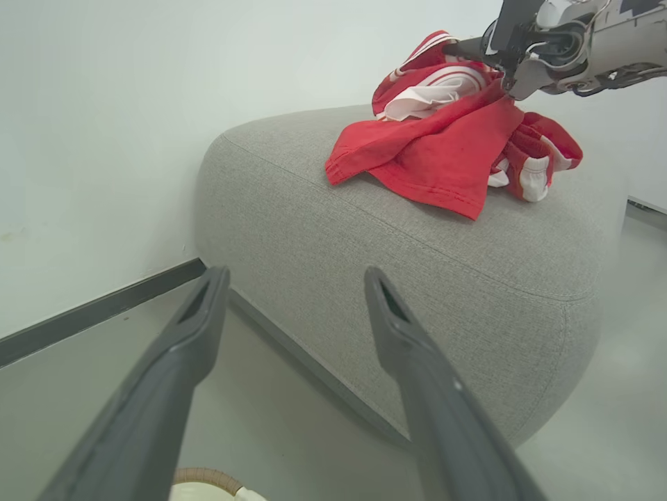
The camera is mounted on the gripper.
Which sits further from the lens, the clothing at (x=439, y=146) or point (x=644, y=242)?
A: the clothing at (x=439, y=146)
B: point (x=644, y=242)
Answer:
B
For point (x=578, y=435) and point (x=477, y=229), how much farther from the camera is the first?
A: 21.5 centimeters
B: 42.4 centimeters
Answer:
A
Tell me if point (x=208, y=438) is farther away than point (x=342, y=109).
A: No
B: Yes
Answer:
A
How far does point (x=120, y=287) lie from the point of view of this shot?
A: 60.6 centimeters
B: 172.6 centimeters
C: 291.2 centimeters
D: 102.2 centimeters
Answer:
A
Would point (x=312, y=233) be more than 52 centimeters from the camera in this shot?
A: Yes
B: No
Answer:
B
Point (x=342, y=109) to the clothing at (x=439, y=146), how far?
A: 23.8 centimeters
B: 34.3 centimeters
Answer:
B
